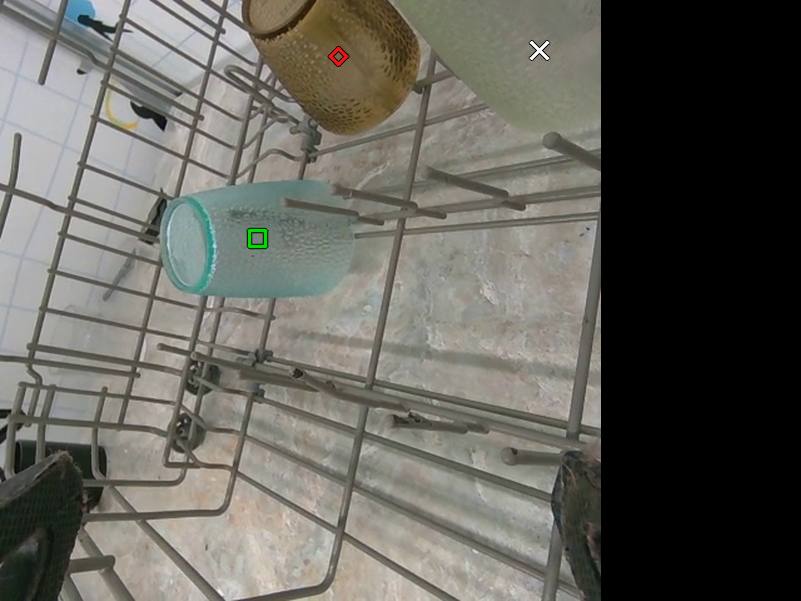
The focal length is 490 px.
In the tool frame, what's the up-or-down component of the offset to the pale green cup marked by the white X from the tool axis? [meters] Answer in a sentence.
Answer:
Moving 0.077 metres up aligns it.
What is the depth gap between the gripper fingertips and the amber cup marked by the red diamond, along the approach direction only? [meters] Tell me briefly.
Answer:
Something like 0.195 metres.
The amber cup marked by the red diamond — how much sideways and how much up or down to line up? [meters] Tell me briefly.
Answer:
Just 0.012 metres to the right and 0.076 metres up.
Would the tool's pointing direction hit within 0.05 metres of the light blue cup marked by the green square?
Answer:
Yes.
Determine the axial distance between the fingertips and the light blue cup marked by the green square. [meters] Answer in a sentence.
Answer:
It's 0.183 metres.
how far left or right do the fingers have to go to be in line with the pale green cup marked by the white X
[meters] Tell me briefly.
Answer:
Just about 0.078 metres to the right.
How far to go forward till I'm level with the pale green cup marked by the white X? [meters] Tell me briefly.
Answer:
Estimated 0.122 metres.
